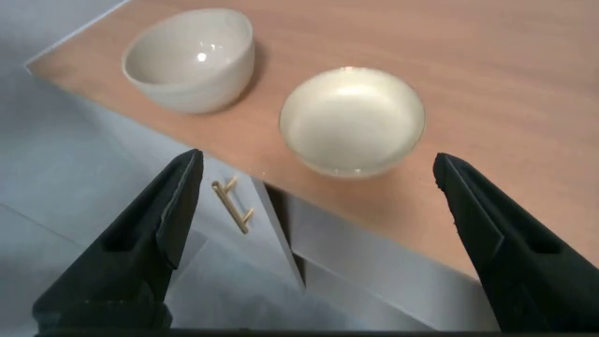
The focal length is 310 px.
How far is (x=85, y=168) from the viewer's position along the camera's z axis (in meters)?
0.615

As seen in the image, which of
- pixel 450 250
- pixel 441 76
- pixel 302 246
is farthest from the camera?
pixel 302 246

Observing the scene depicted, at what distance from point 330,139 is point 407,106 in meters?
0.085

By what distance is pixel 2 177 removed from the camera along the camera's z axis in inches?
20.17

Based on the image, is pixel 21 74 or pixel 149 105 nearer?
pixel 149 105

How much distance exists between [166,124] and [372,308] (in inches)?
26.34

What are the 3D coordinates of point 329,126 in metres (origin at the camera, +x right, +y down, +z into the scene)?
(0.030, -0.041, 0.302)

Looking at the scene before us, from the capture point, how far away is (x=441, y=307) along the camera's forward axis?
0.505 metres

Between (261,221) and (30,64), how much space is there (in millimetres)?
419

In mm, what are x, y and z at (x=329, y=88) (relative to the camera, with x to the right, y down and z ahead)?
(32, -85, 323)

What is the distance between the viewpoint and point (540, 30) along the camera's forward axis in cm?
39.0

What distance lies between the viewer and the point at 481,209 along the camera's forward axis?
92 mm

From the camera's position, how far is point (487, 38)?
0.386m

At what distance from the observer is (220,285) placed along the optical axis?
0.965 m

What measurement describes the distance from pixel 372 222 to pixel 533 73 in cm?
26.7

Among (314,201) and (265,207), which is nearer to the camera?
(314,201)

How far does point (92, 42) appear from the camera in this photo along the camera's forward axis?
18.49 inches

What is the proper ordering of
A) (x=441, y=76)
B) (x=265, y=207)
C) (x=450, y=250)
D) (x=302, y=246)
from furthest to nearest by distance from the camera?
(x=302, y=246) > (x=265, y=207) > (x=441, y=76) > (x=450, y=250)

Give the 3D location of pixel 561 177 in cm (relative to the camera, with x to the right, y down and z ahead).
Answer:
(21.2, 0.7, 24.6)

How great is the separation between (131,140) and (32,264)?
365mm

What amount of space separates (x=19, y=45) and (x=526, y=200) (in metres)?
0.681

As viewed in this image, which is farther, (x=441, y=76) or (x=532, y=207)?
(x=441, y=76)

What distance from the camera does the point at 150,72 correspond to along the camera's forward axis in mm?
346
